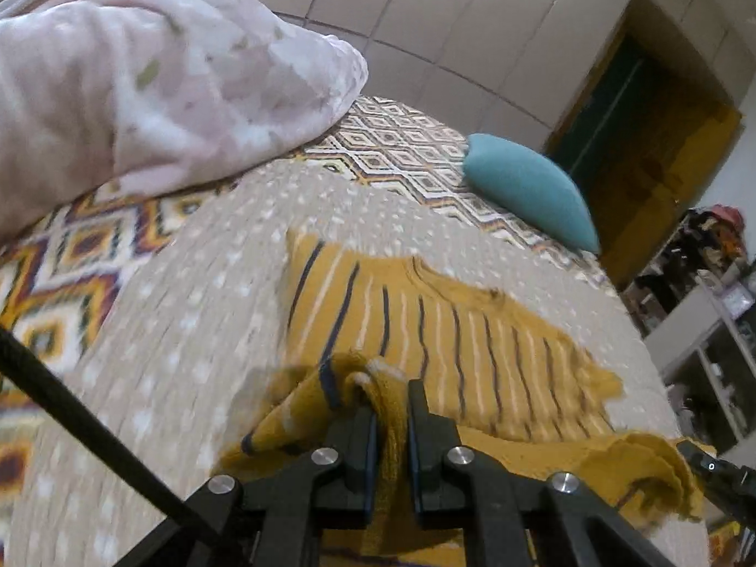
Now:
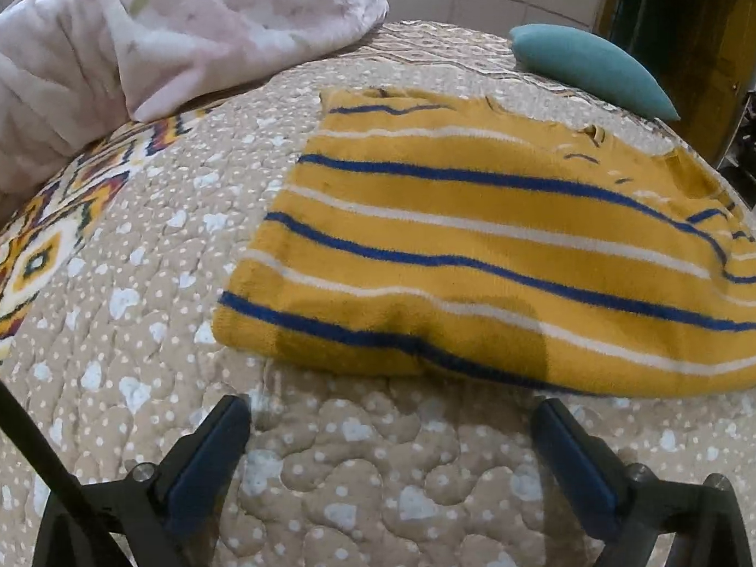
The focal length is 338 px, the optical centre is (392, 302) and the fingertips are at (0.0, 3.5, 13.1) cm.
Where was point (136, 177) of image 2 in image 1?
[130, 290]
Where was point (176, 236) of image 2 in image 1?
[174, 375]
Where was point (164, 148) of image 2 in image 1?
[150, 253]
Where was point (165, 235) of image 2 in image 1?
[165, 371]
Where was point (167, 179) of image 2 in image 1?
[158, 305]
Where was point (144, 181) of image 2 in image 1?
[138, 300]
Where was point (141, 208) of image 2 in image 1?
[140, 333]
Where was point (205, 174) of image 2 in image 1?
[189, 315]
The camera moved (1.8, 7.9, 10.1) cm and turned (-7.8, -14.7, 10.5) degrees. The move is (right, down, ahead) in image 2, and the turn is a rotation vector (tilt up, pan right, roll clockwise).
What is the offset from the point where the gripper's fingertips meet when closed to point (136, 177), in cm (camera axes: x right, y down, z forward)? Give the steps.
Same point in image 1: (130, 290)
Lens distortion: too large to triangulate
Depth ≈ 17.6 cm
Right of the camera ≈ -18.0 cm
Down from the camera ≈ -8.8 cm
From the fingertips = (right, down, depth) − fingertips = (-18.0, -8.8, 17.6) − (0.0, 3.5, 13.1) = (-18.0, -12.3, 4.5) cm
If I closed now, would that point be between the fingertips? no
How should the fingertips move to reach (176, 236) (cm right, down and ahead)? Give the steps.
Same point in image 1: (174, 375)
Lens distortion: significant, but it mostly cancels in the depth
Corrected for the turn = (174, 375) rotated by (7.8, 14.7, -10.5) degrees = (295, 348)
Disparity in x = 295 − 176 = 119 px
Pixels from centre = 295 − 392 = -97 px
Depth = (focal length × move right − pixels from centre × move ahead) ÷ disparity = (338 × 1.8 − (-97) × 10.1) ÷ 119 = (608.4 − (-979.7)) ÷ 119 = 1588.1 ÷ 119 = 13.3 cm
Right of the camera ≈ -10.1 cm
Down from the camera ≈ -3.1 cm
From the fingertips = (right, down, depth) − fingertips = (-10.1, -3.1, 13.3) − (0.0, 3.5, 13.1) = (-10.1, -6.6, 0.2) cm
If I closed now, would that point be between the fingertips? no
